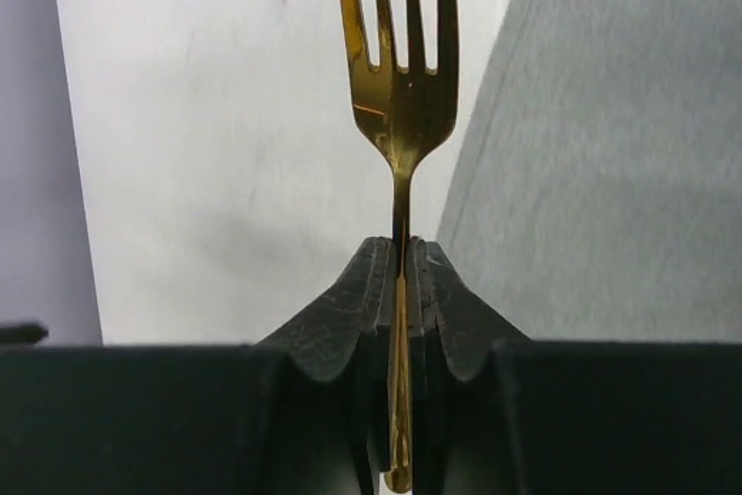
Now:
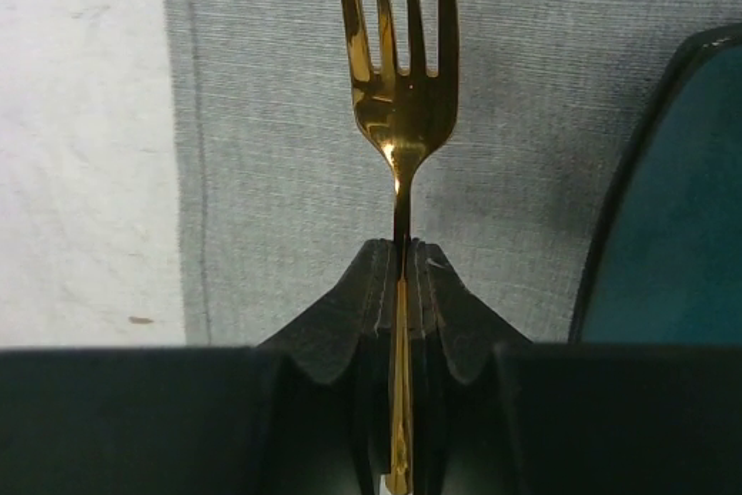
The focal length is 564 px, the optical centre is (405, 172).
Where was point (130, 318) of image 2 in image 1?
hidden
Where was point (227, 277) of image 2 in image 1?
[520, 93]
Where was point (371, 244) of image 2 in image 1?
on the gripper
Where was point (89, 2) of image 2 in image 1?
out of view
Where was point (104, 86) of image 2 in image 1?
out of view
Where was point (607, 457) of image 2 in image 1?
on the gripper
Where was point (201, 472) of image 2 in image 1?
on the gripper
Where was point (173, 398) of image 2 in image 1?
on the gripper
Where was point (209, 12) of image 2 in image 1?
out of view
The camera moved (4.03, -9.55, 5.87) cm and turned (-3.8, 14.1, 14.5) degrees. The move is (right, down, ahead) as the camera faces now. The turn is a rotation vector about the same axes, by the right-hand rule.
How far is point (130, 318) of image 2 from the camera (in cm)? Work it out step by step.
In image 1: hidden, so can't triangulate
Estimated depth ≈ 22.6 cm
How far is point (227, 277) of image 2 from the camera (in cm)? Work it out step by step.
In image 1: (520, 93)
Lens distortion: small
With the camera's turn undone = (520, 93) rotated by (3.8, -14.1, -14.5) degrees = (354, 47)
Parallax in y = 47 - 277 = -230 px
Pixels from centre = 47 - 172 = -125 px
Depth = (focal length × move down - pixels from centre × move ahead) / parallax = (564 × (-9.55) - (-125) × 5.87) / (-230) = (-5386.2 - (-733.75)) / (-230) = -4652.45 / (-230) = 20.2 cm
